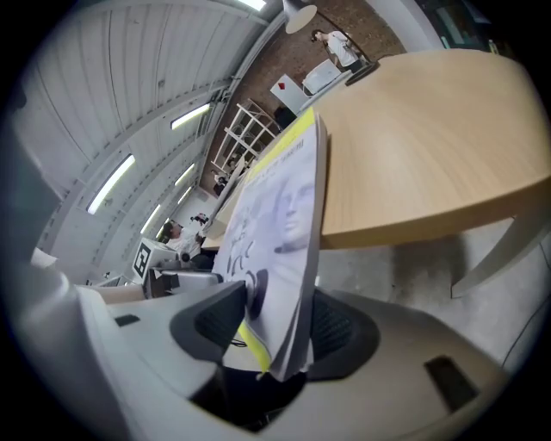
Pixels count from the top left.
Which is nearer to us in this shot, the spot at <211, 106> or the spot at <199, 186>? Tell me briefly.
The spot at <211, 106>.
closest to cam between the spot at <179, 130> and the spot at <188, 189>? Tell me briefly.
The spot at <179, 130>.
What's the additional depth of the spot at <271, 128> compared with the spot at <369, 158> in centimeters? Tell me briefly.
Around 356 centimetres deeper.
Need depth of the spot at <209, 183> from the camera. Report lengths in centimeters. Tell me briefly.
Around 580 centimetres.
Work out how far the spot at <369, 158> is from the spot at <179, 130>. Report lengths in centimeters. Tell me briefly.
Around 448 centimetres, point to point.
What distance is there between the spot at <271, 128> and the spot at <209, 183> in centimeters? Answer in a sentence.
They're about 391 centimetres apart.
